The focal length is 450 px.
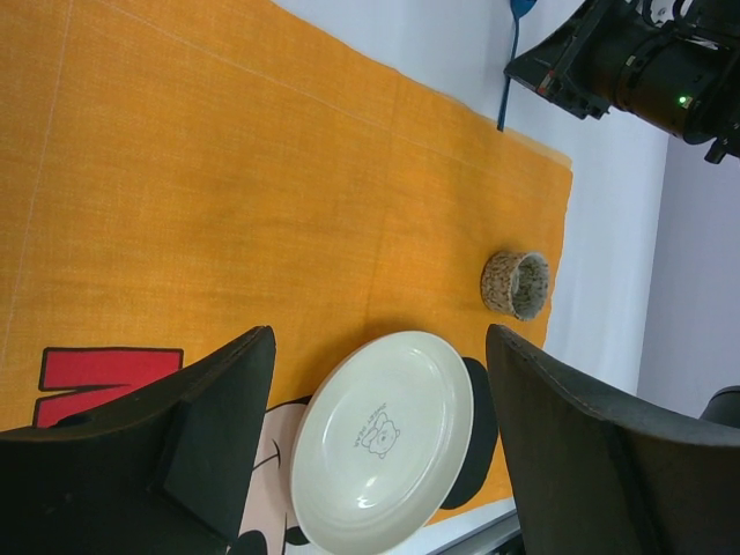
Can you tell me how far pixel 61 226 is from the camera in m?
0.24

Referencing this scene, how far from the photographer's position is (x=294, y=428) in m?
0.35

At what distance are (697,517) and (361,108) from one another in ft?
1.14

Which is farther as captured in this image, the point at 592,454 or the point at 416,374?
the point at 416,374

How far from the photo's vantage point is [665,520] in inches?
2.31

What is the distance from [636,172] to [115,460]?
77.0 cm

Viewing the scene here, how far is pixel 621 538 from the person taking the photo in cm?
6.8

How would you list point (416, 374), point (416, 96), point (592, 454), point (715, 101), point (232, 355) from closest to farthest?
point (592, 454), point (232, 355), point (715, 101), point (416, 96), point (416, 374)

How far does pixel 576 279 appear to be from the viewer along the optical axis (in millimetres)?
595

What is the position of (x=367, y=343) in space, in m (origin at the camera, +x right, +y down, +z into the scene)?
(-0.007, 0.052, 0.356)

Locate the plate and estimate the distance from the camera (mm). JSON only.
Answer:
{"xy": [387, 439], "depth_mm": 410}

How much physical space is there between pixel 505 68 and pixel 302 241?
28.7 cm

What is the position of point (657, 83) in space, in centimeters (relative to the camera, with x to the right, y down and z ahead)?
(19.9, -13.7, 31.6)

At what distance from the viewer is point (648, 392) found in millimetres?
791

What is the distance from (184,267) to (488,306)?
0.31m

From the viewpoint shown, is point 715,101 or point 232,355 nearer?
point 232,355

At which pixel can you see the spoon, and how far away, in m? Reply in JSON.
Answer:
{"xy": [504, 93], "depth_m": 0.461}

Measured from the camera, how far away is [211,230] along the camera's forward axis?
11.56 inches

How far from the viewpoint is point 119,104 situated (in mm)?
254
